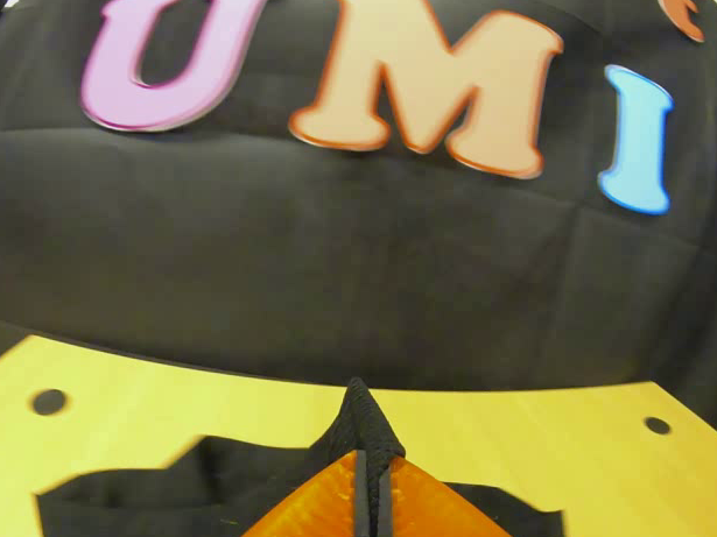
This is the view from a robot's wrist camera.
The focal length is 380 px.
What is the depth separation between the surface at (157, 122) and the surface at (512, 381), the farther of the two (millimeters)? 148 millimetres.
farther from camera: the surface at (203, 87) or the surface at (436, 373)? the surface at (436, 373)
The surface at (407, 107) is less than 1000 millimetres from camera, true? Yes.
